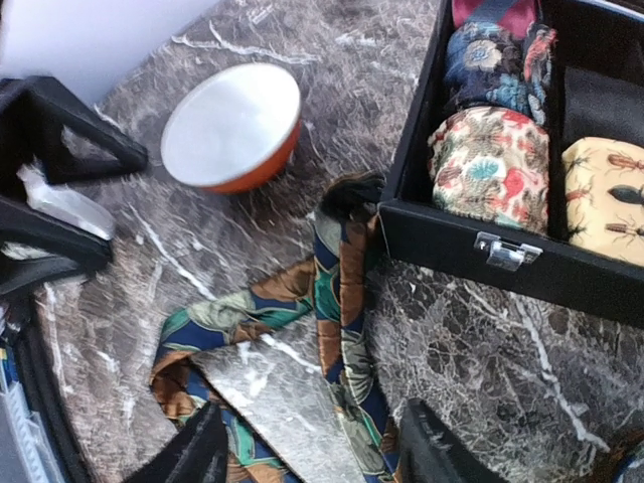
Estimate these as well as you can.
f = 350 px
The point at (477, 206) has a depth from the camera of 5.8 inches.
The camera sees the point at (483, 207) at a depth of 5.8 inches.
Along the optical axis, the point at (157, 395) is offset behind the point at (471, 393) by 1.2 inches.
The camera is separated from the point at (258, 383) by 8.6 inches.
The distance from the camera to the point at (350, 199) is 8.7 inches.
